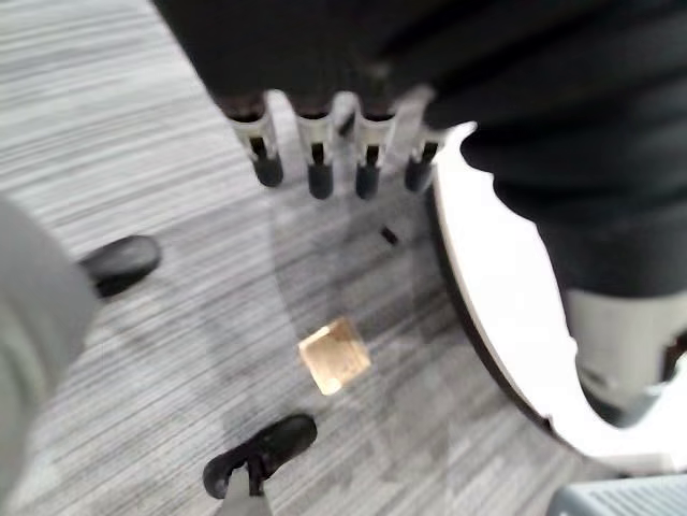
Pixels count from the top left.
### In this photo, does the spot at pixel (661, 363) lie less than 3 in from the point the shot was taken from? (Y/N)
N

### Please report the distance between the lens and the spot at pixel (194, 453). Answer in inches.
Depth: 20.6 in.

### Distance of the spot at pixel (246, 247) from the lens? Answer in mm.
Its depth is about 569 mm.

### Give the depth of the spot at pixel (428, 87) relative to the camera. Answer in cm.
The camera is 6.4 cm from the spot at pixel (428, 87).

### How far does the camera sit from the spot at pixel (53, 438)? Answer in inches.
It's roughly 18.4 in from the lens.

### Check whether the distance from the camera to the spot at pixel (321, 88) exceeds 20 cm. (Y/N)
N

